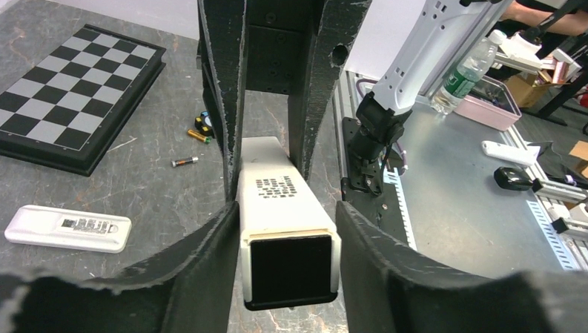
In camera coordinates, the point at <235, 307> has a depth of 0.413 metres.
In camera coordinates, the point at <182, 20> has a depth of 0.757 metres.
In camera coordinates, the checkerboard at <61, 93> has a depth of 0.498 metres.
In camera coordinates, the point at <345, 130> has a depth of 0.697 metres.
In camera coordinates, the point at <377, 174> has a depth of 0.636 metres.
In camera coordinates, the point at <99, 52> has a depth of 0.582 metres.
